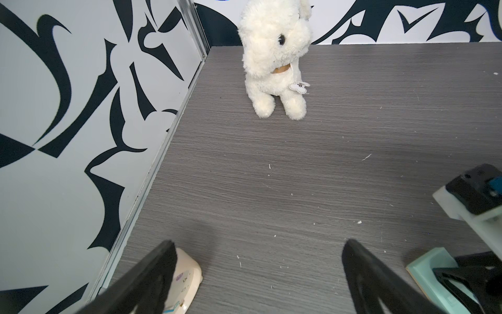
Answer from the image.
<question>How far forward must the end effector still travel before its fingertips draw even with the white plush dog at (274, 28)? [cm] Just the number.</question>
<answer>23.3</answer>
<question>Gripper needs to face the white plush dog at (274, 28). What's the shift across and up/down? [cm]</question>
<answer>right 2.7 and up 12.0</answer>
